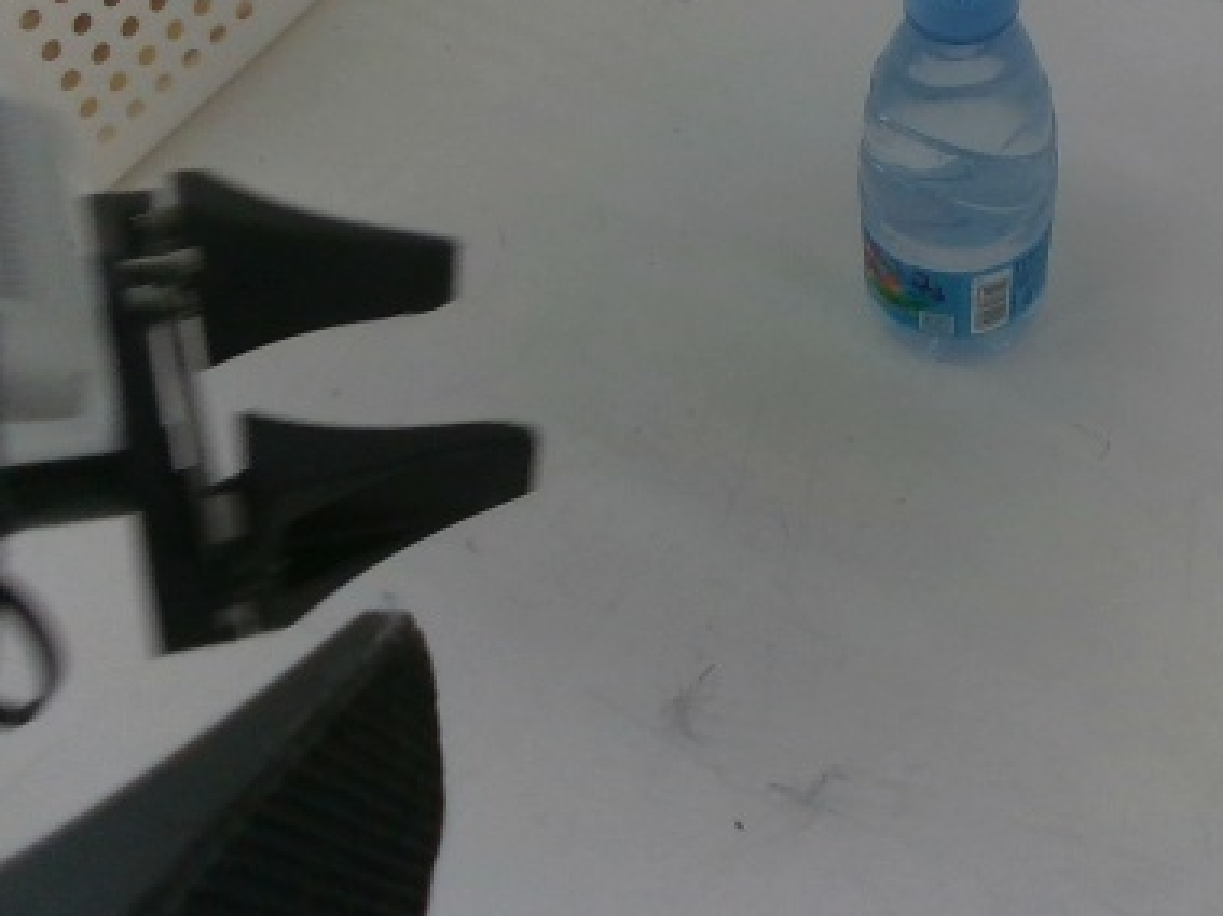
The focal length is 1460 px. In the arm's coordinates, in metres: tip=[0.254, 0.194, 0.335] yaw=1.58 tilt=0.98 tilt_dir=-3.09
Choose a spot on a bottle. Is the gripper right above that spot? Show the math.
Bottle: at (962, 160)
Spot straight below the gripper: below the image
Error right in the image ≈ 0.025 m
Error up in the image ≈ 0.249 m
Image right, in the arm's axes = (cos(yaw), sin(yaw)) = (cos(1.58), sin(1.58)) = (-0.009, 1.000)
Image up, in the arm's axes = (-sin(yaw), cos(yaw)) = (-1.000, -0.009)
Move = error right × image right + error up × image up = 0.025 × (-0.009, 1.000) + 0.249 × (-1.000, -0.009) = (-0.249, 0.023) m
Target = tip + move = (0.254, 0.194) + (-0.249, 0.023) = (0.005, 0.217) m
Length of the move = √((-0.249)² + 0.023²) = 0.250 m
Lined up (within 0.02 m)? 0.250 ≥ 0.02, so no
